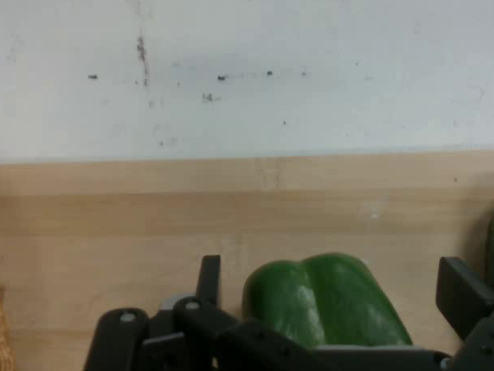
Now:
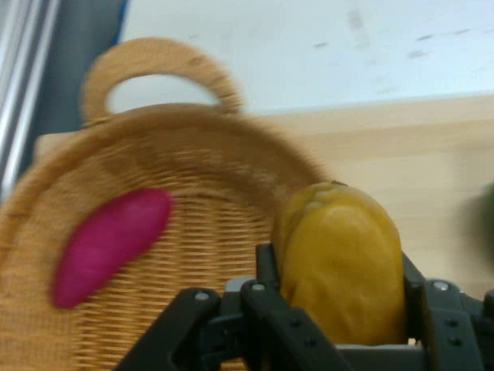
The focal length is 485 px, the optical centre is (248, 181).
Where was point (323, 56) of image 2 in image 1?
[92, 92]
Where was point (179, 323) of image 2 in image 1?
on the gripper
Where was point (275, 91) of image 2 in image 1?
[19, 134]
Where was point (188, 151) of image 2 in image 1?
out of view
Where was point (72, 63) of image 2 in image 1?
out of view
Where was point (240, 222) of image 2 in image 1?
out of view
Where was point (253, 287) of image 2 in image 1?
on the gripper
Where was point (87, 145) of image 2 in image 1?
out of view
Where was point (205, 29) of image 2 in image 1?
out of view
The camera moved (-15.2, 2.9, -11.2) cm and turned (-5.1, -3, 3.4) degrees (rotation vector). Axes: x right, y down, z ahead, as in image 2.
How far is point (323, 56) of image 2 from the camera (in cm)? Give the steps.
In image 1: (92, 92)
Lens distortion: small
Without the rotation = (92, 92) rotated by (5.1, 3, -3.4) degrees = (111, 57)
Shift in x = 111 − 323 = -212 px
Pixels from centre = 111 − 248 = -137 px
Depth = (focal length × move right − pixels from centre × move ahead) / shift = (485 × (-15.2) − (-137) × (-11.2)) / (-212) = (-7372 − 1534.4) / (-212) = -8906.4 / (-212) = 42.0 cm
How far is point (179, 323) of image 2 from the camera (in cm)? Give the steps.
In image 1: it moves with the camera, so can't triangulate
Estimated depth ≈ 11.8 cm
